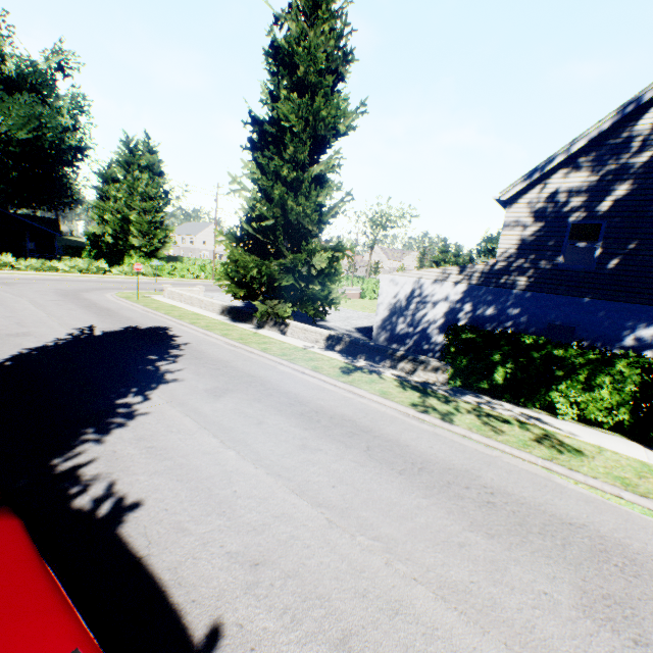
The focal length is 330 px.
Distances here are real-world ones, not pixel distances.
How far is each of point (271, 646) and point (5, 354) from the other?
1110cm

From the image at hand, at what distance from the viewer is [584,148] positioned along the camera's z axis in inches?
433

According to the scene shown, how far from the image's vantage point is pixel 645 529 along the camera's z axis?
529 cm

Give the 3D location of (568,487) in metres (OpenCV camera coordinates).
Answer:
(4.60, 3.05, 6.20)

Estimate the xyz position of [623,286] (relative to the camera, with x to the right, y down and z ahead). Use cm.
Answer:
(966, -131, 1061)

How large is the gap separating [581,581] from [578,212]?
11.4 metres

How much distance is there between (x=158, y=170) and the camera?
215 ft

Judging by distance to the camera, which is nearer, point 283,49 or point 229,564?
point 229,564

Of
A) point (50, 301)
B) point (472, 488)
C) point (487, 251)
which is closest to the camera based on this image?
point (472, 488)

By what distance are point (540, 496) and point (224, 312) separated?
54.1ft

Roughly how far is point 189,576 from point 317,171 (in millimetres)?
14868

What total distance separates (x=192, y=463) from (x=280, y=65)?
16424 millimetres

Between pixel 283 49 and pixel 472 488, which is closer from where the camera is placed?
pixel 472 488

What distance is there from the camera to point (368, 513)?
489 centimetres

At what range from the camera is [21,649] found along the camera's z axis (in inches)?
62.1

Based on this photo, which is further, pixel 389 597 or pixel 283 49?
pixel 283 49

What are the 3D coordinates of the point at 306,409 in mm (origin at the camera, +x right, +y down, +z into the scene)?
(-498, 2081, 8172)

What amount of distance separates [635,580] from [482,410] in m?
4.98

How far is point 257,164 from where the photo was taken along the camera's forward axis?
15227 millimetres

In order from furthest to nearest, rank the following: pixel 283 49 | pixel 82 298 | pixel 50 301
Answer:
pixel 82 298 → pixel 50 301 → pixel 283 49

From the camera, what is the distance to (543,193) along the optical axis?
1180cm

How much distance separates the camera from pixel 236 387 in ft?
29.7

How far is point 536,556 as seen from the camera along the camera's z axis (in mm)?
4465
